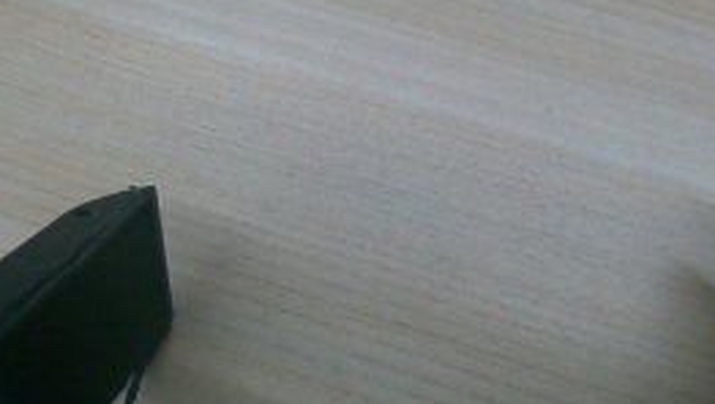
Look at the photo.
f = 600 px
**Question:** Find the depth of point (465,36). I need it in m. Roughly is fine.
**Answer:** 0.12 meters.

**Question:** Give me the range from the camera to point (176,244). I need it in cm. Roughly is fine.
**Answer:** 11 centimeters.

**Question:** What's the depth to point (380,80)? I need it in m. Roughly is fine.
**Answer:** 0.12 meters.

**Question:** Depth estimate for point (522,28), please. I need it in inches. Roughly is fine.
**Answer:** 5 inches.

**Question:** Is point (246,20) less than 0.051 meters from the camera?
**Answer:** Nope.

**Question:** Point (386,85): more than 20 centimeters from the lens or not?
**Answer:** Nope.

